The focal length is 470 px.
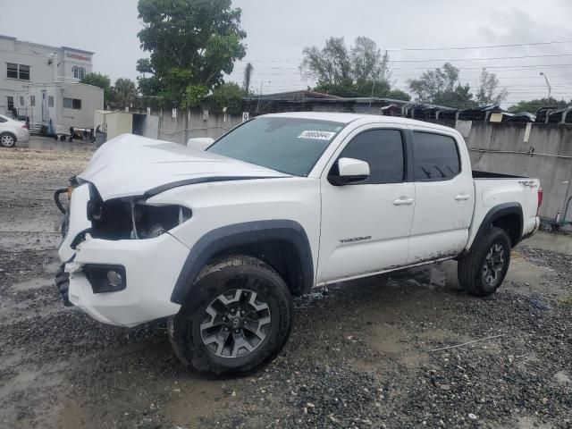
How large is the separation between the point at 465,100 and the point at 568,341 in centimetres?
3565

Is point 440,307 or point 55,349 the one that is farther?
point 440,307

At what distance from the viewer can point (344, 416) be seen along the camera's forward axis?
2936mm

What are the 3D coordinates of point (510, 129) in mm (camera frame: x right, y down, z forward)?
(5023, -1908, 10500)

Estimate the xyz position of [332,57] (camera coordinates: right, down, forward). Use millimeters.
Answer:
(5257, -17913, 53656)

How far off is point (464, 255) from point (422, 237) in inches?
38.4

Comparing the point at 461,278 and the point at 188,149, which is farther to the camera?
the point at 461,278

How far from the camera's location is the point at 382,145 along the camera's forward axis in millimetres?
4086

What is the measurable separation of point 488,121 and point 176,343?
33.0 feet

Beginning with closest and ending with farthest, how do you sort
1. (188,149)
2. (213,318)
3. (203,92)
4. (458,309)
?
(213,318), (188,149), (458,309), (203,92)

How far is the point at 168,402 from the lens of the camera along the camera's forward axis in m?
2.92

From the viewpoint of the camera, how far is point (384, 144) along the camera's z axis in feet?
13.5

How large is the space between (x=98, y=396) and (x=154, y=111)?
26458 mm

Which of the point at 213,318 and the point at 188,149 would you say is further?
the point at 188,149

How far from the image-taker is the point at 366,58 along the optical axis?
51469 millimetres

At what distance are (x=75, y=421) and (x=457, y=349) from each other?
2956 mm

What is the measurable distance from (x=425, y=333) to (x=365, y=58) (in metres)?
51.3

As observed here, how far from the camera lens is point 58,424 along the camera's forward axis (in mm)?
2654

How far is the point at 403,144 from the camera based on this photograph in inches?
167

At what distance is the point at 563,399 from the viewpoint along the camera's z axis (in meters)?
3.35

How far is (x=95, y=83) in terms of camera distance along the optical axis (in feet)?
162

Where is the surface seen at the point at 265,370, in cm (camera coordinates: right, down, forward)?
(-14, 112, 337)

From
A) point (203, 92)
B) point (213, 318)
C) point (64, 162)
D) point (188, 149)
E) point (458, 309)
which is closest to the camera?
point (213, 318)
